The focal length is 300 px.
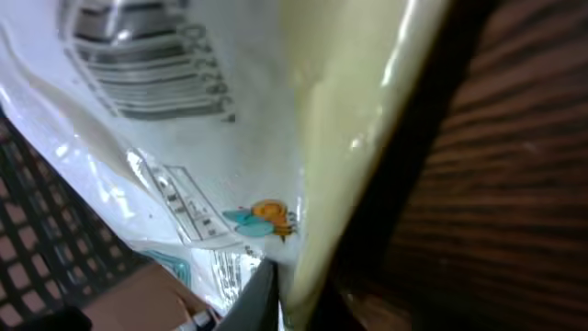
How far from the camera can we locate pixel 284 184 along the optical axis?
3.49 inches

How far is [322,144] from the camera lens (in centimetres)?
7.6

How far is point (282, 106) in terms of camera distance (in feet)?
0.261

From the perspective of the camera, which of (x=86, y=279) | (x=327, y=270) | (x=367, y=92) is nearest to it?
(x=367, y=92)

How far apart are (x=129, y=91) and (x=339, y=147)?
6.5 cm

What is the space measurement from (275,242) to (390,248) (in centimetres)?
3.8

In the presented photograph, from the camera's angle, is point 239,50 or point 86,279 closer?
point 239,50

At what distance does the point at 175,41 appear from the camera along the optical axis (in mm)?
77

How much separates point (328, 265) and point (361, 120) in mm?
43

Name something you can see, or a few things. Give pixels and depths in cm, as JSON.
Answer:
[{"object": "packet", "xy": [184, 175], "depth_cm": 10.1}]

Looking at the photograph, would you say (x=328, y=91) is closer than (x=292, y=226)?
Yes

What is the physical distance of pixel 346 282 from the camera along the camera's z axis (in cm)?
9.2

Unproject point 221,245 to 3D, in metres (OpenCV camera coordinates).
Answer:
(-0.026, 0.031, 0.112)

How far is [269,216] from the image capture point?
0.310 ft

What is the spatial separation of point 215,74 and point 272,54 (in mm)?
17

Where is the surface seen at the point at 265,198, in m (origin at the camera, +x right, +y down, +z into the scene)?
(-0.008, 0.010, 0.093)

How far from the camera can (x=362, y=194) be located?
0.074 m

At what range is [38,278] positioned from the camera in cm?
34.7
